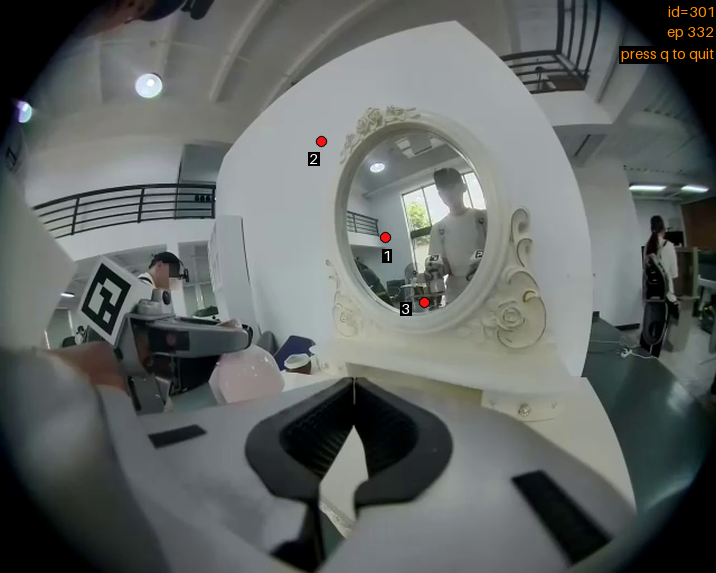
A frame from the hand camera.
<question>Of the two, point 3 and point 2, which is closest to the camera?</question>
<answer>point 3</answer>
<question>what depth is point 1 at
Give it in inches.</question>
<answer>19.9</answer>
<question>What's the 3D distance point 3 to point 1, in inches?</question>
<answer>9.0</answer>
